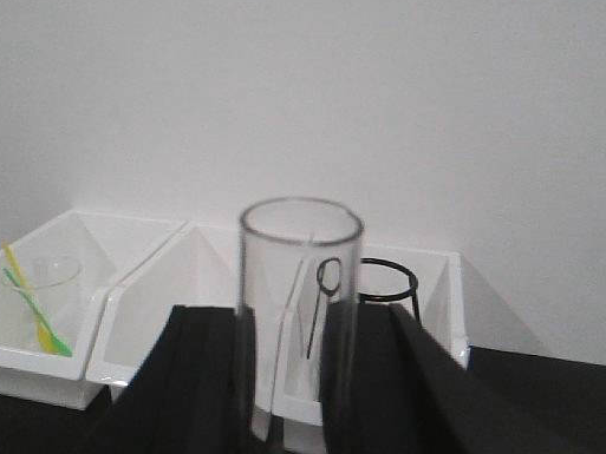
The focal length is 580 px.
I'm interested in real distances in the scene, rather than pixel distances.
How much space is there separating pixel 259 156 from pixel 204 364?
1.849 feet

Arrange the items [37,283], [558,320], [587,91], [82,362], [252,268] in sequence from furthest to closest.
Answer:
[558,320]
[37,283]
[587,91]
[82,362]
[252,268]

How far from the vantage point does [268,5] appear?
58.9 centimetres

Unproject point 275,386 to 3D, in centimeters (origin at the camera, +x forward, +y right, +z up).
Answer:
(10.9, -0.5, -2.9)

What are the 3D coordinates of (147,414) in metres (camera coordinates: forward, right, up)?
(0.083, -0.022, -0.026)

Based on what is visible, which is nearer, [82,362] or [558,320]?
[82,362]

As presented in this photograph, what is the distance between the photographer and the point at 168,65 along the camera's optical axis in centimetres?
63.3

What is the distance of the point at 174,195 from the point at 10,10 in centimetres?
28.3

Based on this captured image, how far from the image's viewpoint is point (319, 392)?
0.330 ft

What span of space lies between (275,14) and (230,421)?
562mm

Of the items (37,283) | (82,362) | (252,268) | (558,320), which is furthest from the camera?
(558,320)

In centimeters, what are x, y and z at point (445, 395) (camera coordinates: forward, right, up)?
(8.5, 2.0, -2.4)

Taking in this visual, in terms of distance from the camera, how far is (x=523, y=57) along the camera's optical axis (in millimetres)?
559

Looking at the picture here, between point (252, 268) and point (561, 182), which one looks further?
point (561, 182)

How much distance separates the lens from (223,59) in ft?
2.029

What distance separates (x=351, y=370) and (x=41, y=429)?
51.7 centimetres

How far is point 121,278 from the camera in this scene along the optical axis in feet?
1.820

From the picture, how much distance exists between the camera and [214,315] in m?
0.110

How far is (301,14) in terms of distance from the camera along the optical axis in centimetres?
58.5

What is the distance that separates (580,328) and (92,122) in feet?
1.945

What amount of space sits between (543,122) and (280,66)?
0.886 feet

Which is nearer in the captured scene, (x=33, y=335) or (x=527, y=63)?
(x=527, y=63)

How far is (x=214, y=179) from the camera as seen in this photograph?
0.671 metres
